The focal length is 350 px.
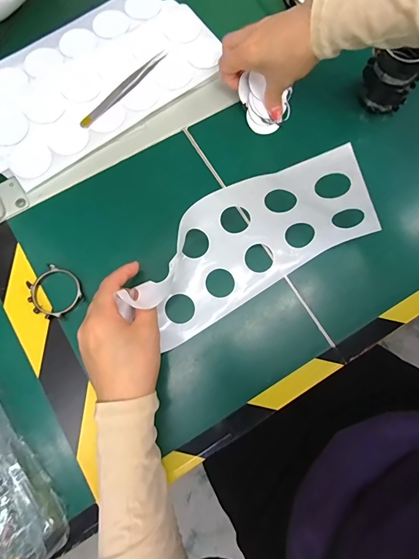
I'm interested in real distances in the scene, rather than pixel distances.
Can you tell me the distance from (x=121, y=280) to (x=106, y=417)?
0.111 metres

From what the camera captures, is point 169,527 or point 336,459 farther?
point 336,459

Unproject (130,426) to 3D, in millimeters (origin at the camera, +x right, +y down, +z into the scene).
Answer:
(-56, 105, 252)

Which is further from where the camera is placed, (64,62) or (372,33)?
(64,62)

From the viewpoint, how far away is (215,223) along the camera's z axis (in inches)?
13.13

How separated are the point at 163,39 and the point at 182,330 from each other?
0.342m

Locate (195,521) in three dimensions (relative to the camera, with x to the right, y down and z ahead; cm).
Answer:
(-3.7, 66.4, 96.9)

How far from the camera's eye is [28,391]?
0.348m

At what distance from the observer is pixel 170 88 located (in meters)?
0.393

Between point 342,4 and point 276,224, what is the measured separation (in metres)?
0.177

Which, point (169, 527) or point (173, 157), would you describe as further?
point (173, 157)

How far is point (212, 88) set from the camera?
39.7 centimetres

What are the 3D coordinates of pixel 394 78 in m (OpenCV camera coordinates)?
(0.187, -0.203, 0.345)

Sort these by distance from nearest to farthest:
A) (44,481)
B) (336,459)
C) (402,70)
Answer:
(44,481), (402,70), (336,459)

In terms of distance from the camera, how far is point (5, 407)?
31.1 centimetres

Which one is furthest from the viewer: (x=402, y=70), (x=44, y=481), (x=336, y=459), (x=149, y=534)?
(x=336, y=459)

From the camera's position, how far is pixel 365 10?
0.258 m

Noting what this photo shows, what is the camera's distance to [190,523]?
37.74 inches

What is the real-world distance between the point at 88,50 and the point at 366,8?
1.001 ft

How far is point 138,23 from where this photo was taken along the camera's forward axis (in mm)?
417

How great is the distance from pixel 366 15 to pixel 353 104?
15.0 centimetres

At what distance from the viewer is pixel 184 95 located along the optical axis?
1.293ft

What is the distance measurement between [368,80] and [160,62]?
232mm
